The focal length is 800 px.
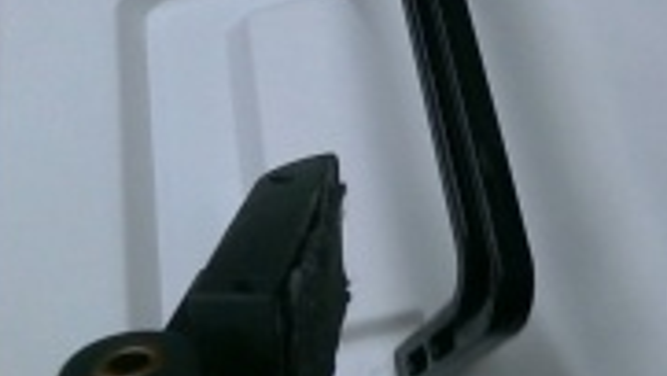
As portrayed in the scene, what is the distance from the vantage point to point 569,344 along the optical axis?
161 millimetres

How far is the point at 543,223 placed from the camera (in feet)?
0.570

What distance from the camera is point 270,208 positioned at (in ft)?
0.297

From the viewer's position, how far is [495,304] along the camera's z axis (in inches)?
5.06

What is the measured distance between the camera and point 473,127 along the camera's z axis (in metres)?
0.140

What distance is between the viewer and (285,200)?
9.2cm

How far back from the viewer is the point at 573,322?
16.3 cm

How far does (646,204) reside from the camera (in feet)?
0.554
